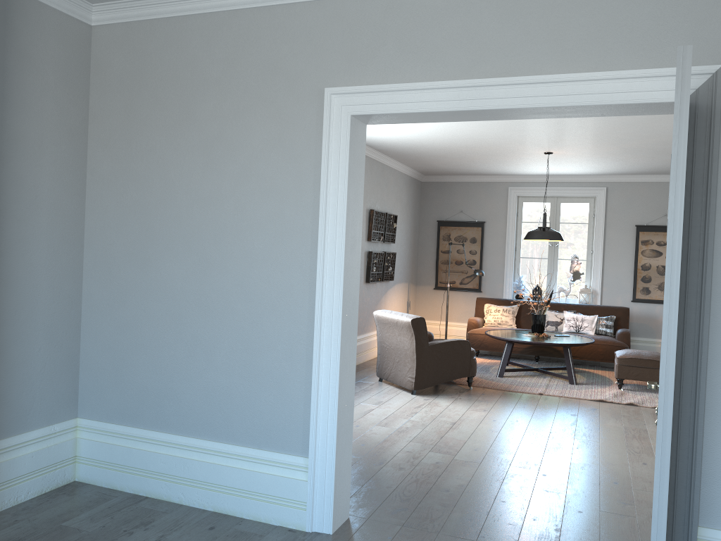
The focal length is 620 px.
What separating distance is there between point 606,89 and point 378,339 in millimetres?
4629

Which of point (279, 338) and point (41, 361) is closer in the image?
point (279, 338)

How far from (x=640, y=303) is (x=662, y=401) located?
7.96 m

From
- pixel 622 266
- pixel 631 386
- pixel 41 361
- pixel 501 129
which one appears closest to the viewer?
pixel 41 361

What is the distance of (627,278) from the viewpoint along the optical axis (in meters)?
9.26

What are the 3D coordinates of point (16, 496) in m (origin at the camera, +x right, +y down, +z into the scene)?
(-1.80, 1.20, 3.27)

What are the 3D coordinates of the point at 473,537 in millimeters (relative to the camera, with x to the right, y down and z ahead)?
(565, 1357, 3122)

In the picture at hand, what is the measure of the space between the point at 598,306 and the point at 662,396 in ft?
24.2

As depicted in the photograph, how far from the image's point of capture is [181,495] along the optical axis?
11.1 ft

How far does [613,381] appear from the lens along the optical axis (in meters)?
7.45

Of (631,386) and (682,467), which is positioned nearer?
(682,467)

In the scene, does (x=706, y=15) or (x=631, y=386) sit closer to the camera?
(x=706, y=15)

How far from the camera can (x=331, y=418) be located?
309 centimetres

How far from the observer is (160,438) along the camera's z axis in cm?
345

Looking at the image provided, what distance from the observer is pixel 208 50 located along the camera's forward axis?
336 centimetres

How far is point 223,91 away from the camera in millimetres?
3325

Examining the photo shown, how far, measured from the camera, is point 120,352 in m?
3.57

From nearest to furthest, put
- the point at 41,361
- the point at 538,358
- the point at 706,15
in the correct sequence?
1. the point at 706,15
2. the point at 41,361
3. the point at 538,358

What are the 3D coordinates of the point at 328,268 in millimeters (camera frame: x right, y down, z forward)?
(-158, 11, 3086)

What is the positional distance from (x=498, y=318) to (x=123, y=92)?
263 inches

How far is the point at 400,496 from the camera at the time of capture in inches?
142

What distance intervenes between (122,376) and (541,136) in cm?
495

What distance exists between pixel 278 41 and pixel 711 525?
116 inches
